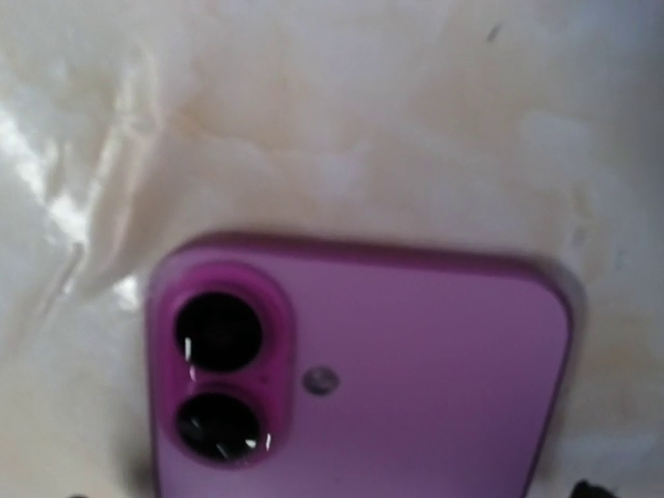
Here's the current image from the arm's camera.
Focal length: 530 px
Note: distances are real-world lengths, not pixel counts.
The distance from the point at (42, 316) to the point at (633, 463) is 0.123 m.
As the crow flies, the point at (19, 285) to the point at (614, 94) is 0.109 m.
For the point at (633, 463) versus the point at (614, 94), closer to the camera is the point at (614, 94).
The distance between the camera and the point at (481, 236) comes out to 0.085 m.
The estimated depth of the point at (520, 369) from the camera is 0.085 m.
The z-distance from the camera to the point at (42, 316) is 0.091 m.
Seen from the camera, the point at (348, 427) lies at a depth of 0.089 m.
